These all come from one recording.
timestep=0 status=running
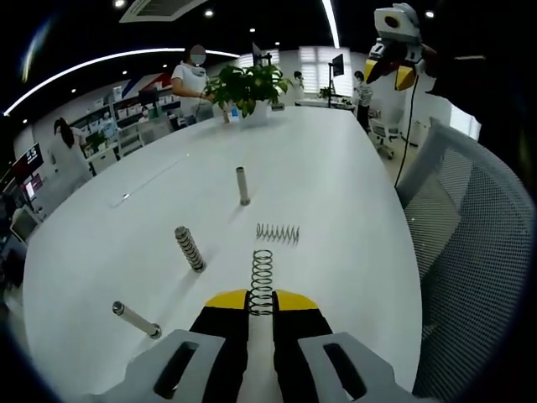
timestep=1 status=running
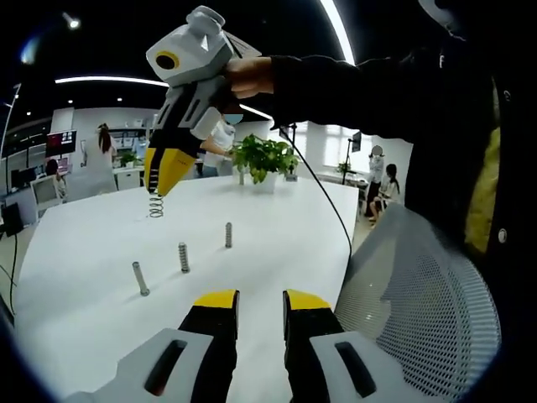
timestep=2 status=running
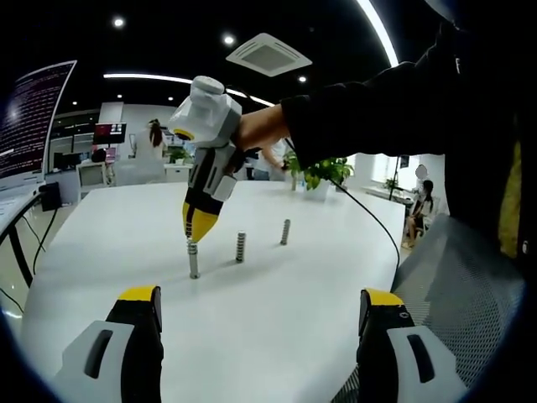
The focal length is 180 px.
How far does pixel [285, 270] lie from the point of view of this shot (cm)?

From the viewpoint of this photo, pixel [285, 270] is 29.8 centimeters away.

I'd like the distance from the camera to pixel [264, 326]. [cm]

The z-distance from the camera to pixel [264, 326] is 17.6 centimeters.

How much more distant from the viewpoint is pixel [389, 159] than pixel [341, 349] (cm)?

Taking pixel [341, 349] as the reference, pixel [389, 159] is farther away by 393.5 centimeters.

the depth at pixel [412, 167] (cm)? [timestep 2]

Pixel [412, 167] has a depth from the camera of 347.1 centimeters.

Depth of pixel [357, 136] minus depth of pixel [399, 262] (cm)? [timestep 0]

Taking pixel [399, 262] as the reference, pixel [357, 136] is farther away by 43.1 centimeters.

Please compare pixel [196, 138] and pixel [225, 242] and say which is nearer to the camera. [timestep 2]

Comparing pixel [196, 138] and pixel [225, 242], the smaller distance from the camera belongs to pixel [196, 138].

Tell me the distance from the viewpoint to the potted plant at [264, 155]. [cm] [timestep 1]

The potted plant at [264, 155] is at a depth of 89.9 centimeters.

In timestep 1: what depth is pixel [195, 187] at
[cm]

Pixel [195, 187] lies at roughly 104.2 centimeters from the camera.

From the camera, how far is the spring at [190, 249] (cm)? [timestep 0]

From the lens, the spring at [190, 249] is about 16.0 centimeters away.

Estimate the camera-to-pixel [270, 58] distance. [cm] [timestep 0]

Pixel [270, 58] is at a depth of 155.6 centimeters.

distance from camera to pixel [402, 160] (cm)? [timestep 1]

Pixel [402, 160] is at a depth of 358.2 centimeters.

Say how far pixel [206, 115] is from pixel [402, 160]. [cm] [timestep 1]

distance from pixel [206, 115] to pixel [402, 160] is roughly 526.3 centimeters

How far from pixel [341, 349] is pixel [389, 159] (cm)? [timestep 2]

The distance of pixel [389, 159] from pixel [341, 349] is about 555.2 centimeters.

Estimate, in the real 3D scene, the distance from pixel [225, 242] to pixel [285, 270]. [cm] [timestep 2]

A straight line from pixel [225, 242] to pixel [285, 270] would be 14.7 centimeters long.

